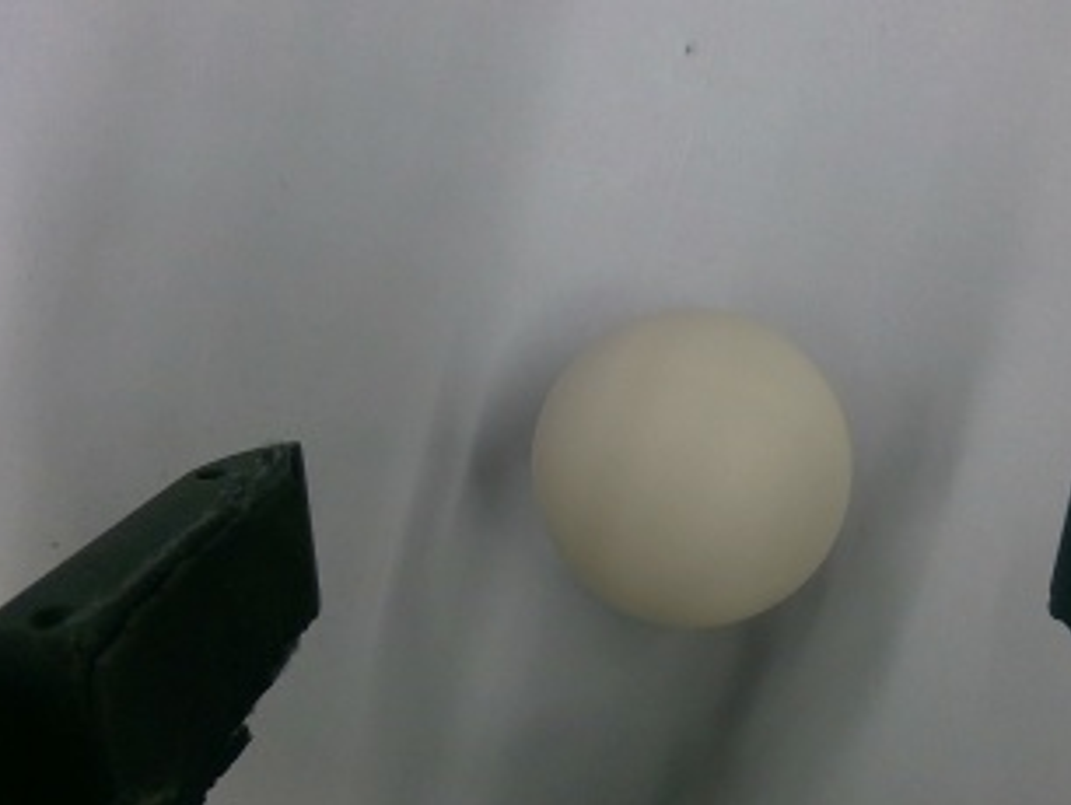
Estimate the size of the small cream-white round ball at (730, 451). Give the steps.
True size ≈ 3.6 cm
Edge pixels: (553, 540), (834, 399)
Size in the image = √((834 - 553)² + (540 - 399)²) = 314 px
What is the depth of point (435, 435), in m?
0.116
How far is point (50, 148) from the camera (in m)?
0.114
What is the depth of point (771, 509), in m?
0.080
